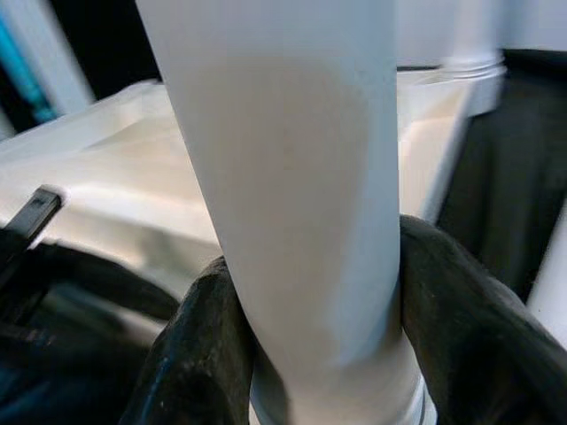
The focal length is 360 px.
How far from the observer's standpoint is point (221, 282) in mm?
70

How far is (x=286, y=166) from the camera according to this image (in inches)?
2.12

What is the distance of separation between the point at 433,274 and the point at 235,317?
0.038m

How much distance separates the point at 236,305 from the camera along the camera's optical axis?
0.069 metres

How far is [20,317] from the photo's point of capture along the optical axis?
0.460 ft

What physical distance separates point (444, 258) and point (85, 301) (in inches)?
5.99

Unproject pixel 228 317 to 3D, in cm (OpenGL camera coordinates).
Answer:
(-1.0, -2.0, -6.5)

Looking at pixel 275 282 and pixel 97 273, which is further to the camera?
pixel 97 273

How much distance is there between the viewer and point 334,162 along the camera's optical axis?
5.4 centimetres

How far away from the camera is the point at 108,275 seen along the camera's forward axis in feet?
0.542

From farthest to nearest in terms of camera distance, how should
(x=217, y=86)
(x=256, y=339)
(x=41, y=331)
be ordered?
1. (x=41, y=331)
2. (x=256, y=339)
3. (x=217, y=86)

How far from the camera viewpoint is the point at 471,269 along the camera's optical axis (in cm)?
6.4

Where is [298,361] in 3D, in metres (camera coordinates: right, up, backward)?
(0.003, -0.030, -0.069)

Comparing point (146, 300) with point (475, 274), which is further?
point (146, 300)

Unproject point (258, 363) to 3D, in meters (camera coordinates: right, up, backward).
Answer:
(-0.006, -0.033, -0.077)

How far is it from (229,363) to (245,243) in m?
0.022

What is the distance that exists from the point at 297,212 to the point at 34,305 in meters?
0.148

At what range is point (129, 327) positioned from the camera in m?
0.150

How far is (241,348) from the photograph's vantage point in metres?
0.070

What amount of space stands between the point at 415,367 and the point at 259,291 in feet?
0.144

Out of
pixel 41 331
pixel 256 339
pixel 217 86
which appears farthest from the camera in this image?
pixel 41 331

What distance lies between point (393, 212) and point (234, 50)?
0.036 metres

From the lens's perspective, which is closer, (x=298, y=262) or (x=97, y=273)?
(x=298, y=262)
